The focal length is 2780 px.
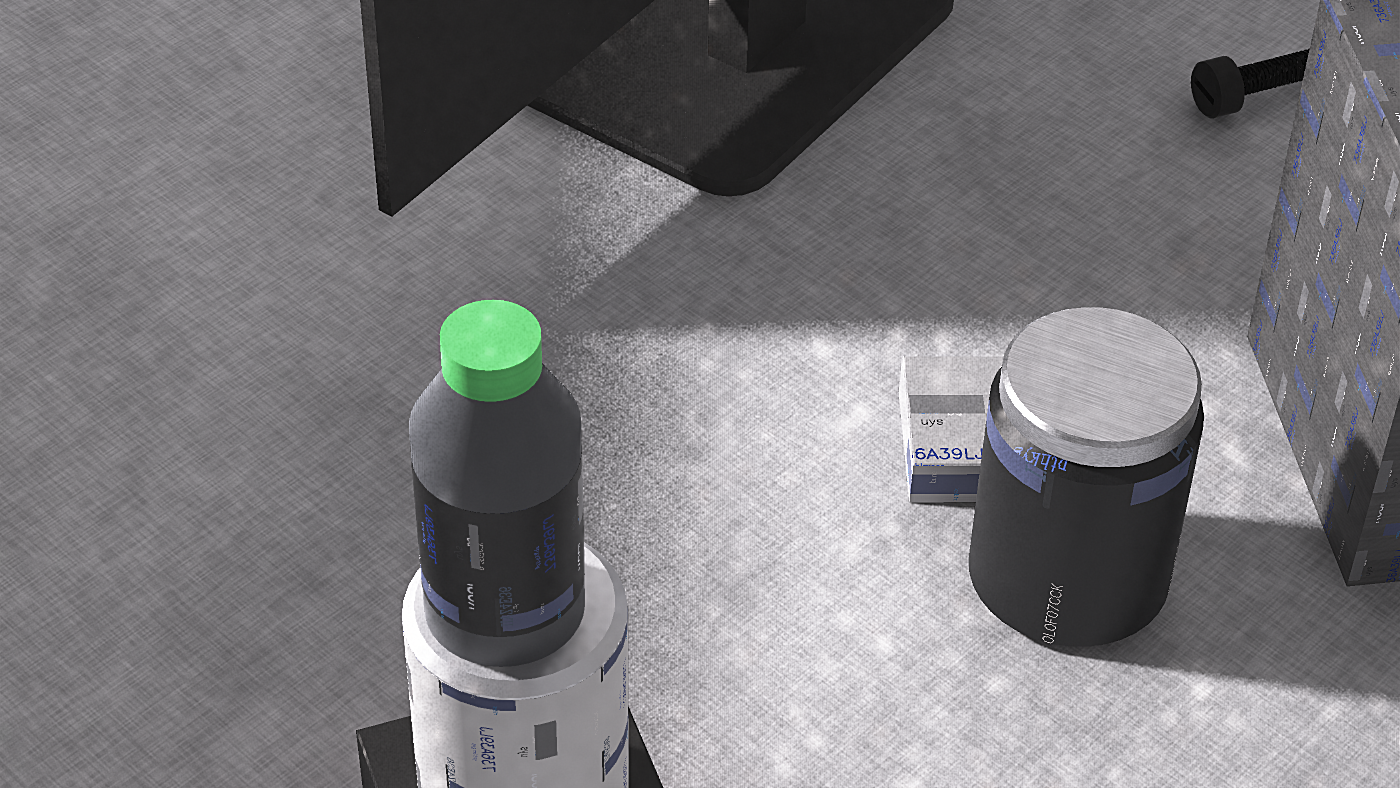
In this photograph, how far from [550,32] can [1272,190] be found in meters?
0.380

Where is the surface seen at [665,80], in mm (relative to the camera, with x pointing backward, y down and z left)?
(-1458, -164, 18)

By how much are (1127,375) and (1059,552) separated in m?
0.080

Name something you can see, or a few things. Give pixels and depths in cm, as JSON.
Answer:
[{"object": "bolt", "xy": [1233, 82], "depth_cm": 143.9}, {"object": "bottle", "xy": [498, 492], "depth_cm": 83.4}]

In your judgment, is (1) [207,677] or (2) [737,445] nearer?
(1) [207,677]

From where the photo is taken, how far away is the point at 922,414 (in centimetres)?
126.7

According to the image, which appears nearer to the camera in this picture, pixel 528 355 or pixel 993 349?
pixel 528 355

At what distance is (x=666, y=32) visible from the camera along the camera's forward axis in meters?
1.486

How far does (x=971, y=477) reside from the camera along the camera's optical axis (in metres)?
1.252

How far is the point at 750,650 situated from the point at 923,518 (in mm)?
111

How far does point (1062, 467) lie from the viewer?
112.8cm

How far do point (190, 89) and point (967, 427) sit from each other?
0.471 m

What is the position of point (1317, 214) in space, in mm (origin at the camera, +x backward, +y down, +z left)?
(-1226, -79, -272)

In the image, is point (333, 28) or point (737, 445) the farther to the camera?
point (333, 28)

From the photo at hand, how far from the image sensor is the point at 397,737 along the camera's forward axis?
1010 millimetres

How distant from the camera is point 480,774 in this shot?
920 mm

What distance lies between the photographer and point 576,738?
914 mm

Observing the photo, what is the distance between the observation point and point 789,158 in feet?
4.664
